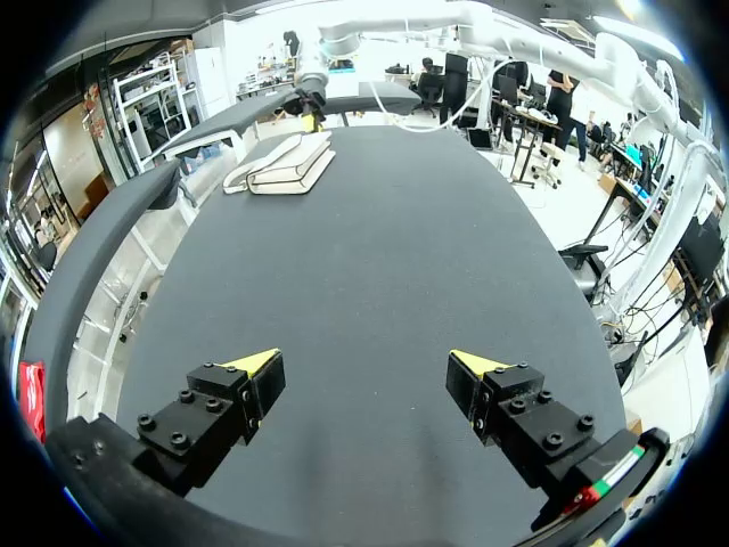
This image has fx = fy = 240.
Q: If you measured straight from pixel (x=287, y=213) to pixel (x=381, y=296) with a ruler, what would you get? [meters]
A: 0.236 meters
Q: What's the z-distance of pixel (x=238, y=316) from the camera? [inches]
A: 10.7 inches
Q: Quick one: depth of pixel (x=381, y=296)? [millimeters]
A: 285 millimeters
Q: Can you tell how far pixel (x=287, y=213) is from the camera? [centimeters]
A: 40.4 centimeters
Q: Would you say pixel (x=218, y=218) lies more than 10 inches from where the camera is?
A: yes
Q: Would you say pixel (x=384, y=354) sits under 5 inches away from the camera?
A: no
